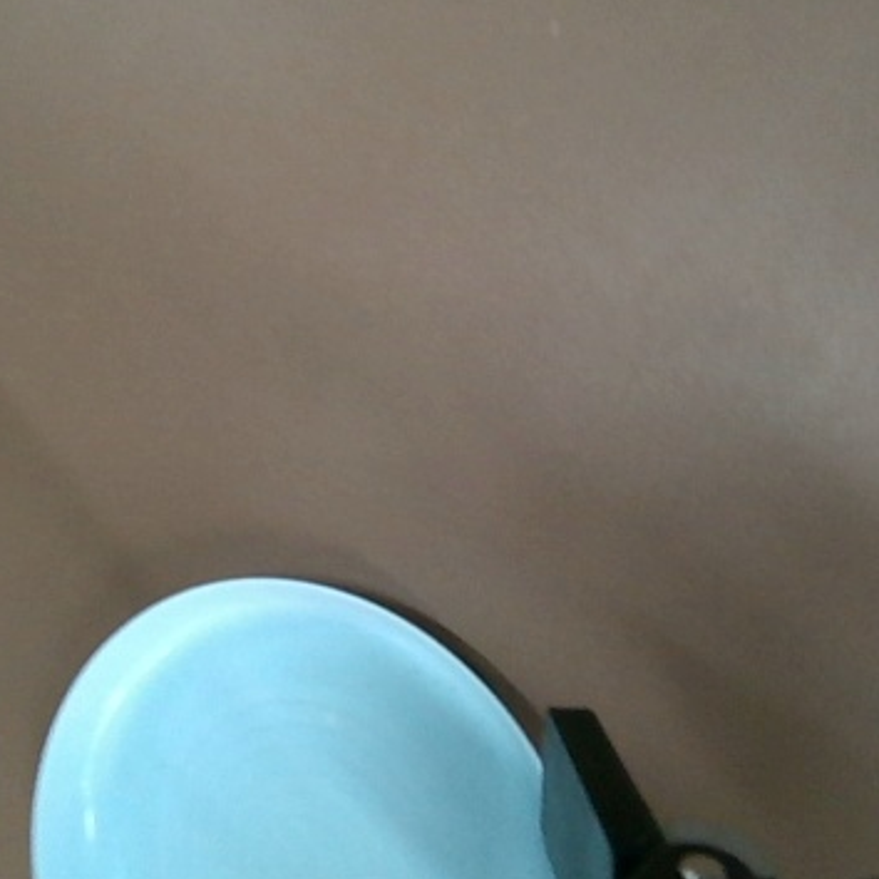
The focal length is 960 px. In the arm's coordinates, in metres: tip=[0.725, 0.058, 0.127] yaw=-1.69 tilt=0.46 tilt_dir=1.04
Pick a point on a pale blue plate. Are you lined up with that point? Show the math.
Pale blue plate: at (281, 785)
Going straight down, the gripper lands at: (474, 611)
Error right in the picture ≈ -0.063 m
Error up in the picture ≈ -0.058 m
Picture right, in the arm's axes = (cos(yaw), sin(yaw)) = (cos(-1.69), sin(-1.69)) = (-0.119, -0.993)
Picture up, in the arm's axes = (-sin(yaw), cos(yaw)) = (0.993, -0.119)
Move = error right × picture right + error up × picture up = -0.063 × (-0.119, -0.993) + (-0.058) × (0.993, -0.119) = (-0.050, 0.069) m
Goal = tip + move = (0.725, 0.058) + (-0.050, 0.069) = (0.675, 0.127) m
Length of the move = √((-0.050)² + 0.069²) = 0.085 m
Lined up (within 0.02 m)? 0.085 ≥ 0.02, so no
